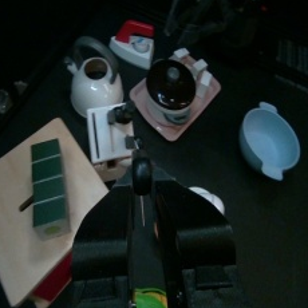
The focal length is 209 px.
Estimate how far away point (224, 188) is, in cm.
44.3
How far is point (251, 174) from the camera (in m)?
0.464
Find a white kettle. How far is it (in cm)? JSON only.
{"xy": [93, 85], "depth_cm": 45.2}
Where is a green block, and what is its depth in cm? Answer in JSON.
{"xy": [51, 185], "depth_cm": 25.9}
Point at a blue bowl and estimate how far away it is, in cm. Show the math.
Position in the image: (268, 139)
Opposite edges: (246, 161), (290, 124)
Size in pixels = √((290 - 246)² + (161 - 124)²) = 57 px
Actual size ≈ 12.9 cm
Distance from the camera = focal length · actual size / size in pixels = 209 · 12.9 / 57 = 47.3 cm
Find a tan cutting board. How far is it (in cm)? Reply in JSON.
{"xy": [12, 219], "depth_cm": 26.9}
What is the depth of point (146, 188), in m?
0.123
